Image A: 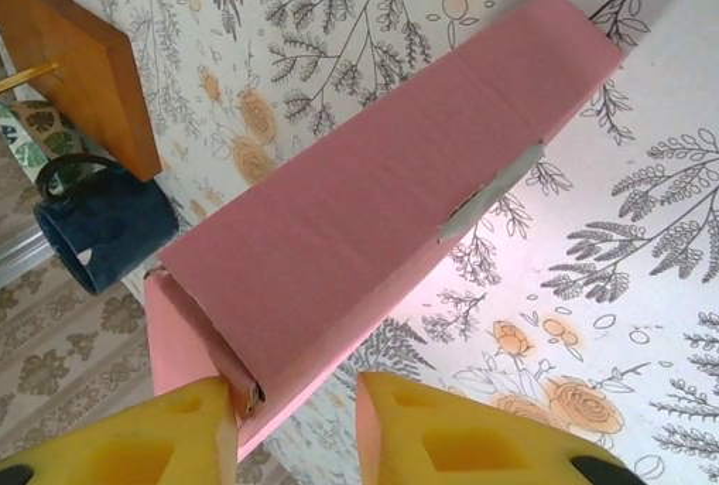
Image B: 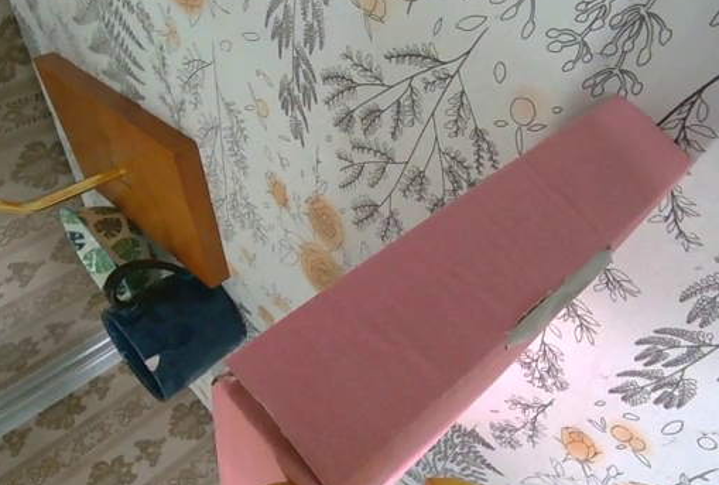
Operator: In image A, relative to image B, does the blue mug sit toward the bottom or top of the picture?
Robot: top
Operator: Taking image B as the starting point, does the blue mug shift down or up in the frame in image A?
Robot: up
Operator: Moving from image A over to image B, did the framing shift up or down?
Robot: up
